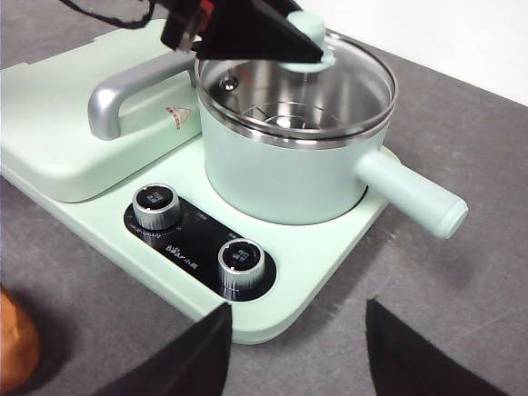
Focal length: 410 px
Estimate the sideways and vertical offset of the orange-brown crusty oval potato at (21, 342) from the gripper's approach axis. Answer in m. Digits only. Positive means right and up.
-0.180, -0.101
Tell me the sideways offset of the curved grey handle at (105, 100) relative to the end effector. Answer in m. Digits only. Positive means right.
-0.148
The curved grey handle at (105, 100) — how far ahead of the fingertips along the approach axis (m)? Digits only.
0.223
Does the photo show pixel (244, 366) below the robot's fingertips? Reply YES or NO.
YES
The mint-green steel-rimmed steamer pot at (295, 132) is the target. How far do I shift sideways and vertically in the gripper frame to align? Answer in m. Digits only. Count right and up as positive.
-0.002, 0.026
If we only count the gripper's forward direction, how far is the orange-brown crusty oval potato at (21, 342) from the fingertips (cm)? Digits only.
11.5
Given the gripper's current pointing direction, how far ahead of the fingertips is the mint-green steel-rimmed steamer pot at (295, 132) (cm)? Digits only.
17.0
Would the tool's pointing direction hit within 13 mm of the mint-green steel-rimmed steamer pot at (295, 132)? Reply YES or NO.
NO
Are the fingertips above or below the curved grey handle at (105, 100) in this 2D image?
below
